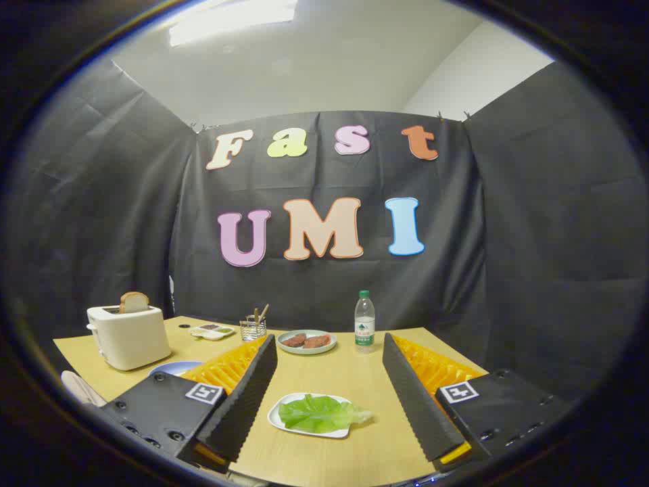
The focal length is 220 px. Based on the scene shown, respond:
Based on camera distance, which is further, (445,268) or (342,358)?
(445,268)

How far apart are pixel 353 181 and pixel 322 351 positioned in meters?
0.902

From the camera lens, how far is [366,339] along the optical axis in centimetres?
62.6

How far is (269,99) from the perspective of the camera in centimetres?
211.4

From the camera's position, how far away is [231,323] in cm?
102.7

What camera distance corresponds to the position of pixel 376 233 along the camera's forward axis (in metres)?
1.045

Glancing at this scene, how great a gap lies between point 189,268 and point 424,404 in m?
1.299

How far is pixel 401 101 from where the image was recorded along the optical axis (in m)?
2.339

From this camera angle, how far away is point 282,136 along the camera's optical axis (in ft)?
3.863

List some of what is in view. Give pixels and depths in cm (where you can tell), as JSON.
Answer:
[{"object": "water bottle", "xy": [364, 320]}, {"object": "small dish", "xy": [212, 331], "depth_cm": 75.4}, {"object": "blue plate", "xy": [172, 368], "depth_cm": 36.5}, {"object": "white toaster", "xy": [128, 335]}, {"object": "small white tray", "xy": [275, 415]}]

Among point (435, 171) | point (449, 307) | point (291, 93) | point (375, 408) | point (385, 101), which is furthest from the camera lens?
point (385, 101)

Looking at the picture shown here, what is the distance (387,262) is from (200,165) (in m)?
1.295

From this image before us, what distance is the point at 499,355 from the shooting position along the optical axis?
2.151ft

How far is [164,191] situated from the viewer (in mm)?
1003

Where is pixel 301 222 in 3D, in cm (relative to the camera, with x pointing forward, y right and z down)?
(107.8, -11.1, -12.0)

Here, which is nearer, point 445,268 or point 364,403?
point 364,403

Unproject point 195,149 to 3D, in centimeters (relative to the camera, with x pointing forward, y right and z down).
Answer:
(119.3, -88.1, -73.3)

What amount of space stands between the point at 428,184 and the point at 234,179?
1.076 meters
